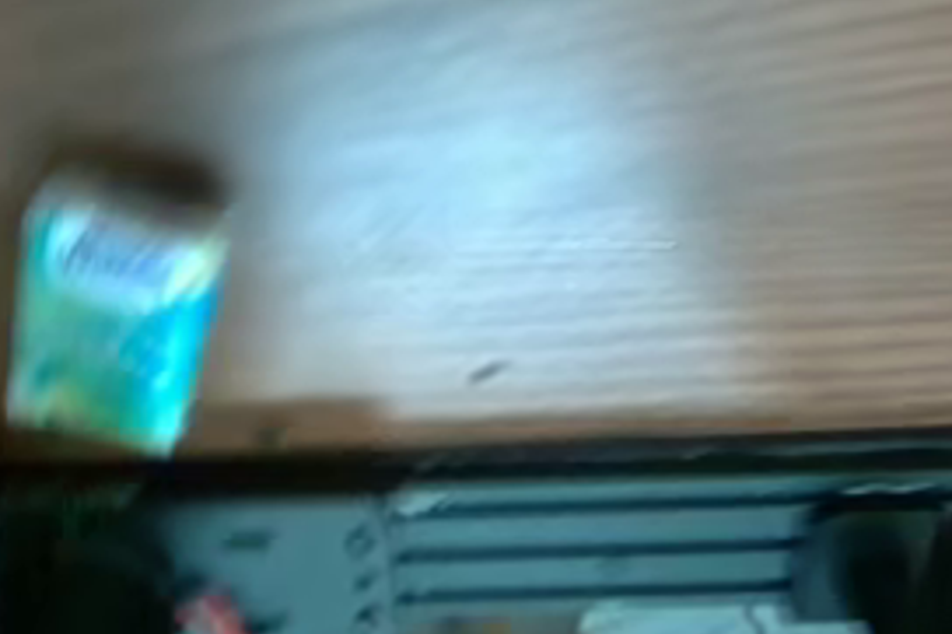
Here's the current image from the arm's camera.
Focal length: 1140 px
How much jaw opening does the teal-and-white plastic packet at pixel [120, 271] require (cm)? 5.4 centimeters.
